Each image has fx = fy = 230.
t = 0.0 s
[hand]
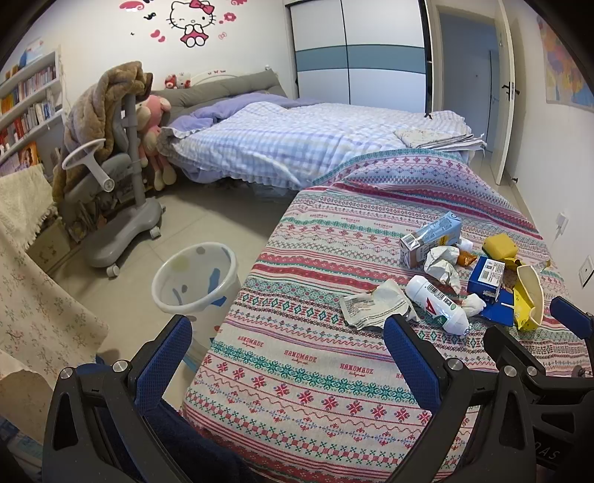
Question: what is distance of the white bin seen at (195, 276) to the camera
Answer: 47.9 cm.

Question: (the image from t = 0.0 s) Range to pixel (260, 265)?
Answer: 37.3 cm.

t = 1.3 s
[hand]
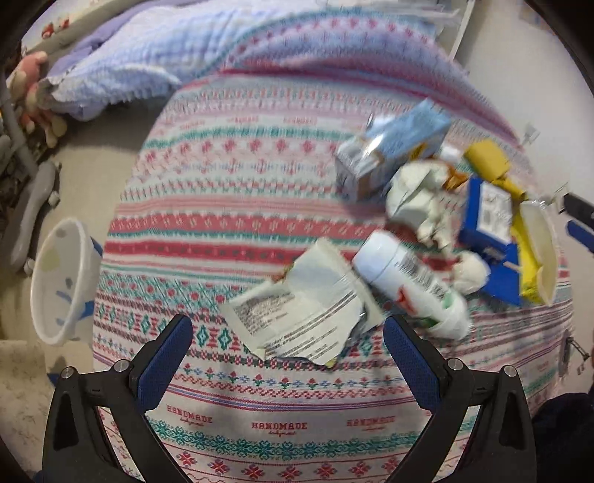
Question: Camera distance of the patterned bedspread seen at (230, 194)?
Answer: 17.7 cm.

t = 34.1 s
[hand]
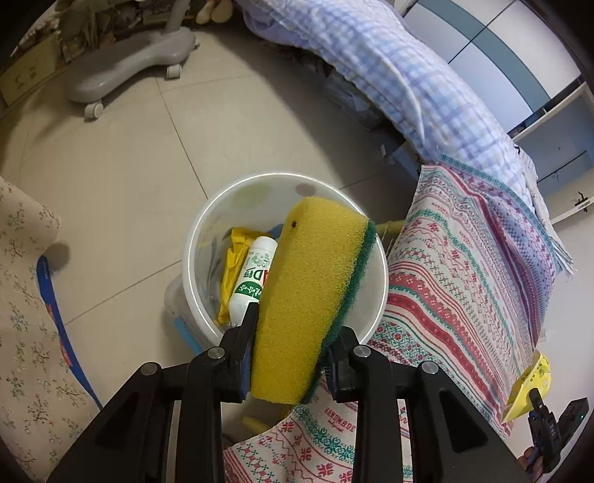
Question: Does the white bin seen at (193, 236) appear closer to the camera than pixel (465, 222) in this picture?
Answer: Yes.

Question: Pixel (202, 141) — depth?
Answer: 51.7 cm.

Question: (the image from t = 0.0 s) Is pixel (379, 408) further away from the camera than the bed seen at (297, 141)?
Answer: No.

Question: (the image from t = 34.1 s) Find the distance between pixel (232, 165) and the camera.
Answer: 52.5 cm.

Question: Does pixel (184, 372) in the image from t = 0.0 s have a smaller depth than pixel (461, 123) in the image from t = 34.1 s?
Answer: No.

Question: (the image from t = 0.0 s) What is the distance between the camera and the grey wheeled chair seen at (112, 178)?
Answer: 82.6 cm.

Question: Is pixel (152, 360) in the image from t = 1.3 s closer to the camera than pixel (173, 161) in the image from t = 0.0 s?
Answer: Yes.

